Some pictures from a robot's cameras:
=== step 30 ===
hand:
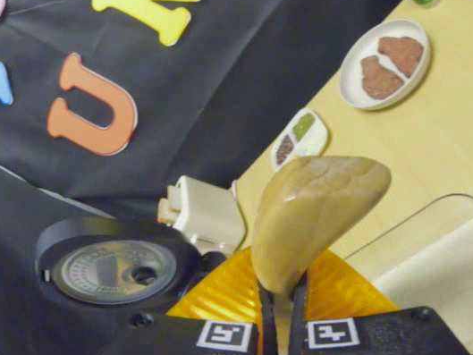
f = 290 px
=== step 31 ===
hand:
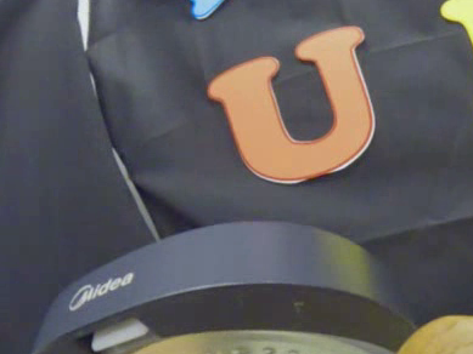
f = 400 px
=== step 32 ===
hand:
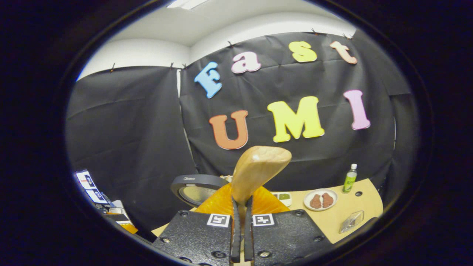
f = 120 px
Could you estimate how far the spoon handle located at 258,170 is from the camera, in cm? 7.9 cm
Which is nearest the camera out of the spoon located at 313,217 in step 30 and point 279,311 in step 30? the spoon located at 313,217 in step 30
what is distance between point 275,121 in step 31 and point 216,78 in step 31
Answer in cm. 17.4 cm
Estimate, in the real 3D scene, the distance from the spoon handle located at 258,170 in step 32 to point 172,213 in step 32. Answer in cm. 132.0 cm
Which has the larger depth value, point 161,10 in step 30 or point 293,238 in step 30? point 161,10 in step 30
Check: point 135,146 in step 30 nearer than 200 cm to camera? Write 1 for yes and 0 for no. 1
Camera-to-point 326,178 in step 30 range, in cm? 7.6 cm
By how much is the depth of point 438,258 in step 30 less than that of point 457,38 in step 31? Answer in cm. 30.4 cm
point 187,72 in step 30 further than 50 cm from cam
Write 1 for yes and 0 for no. 1
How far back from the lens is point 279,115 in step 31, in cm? 72.9 cm
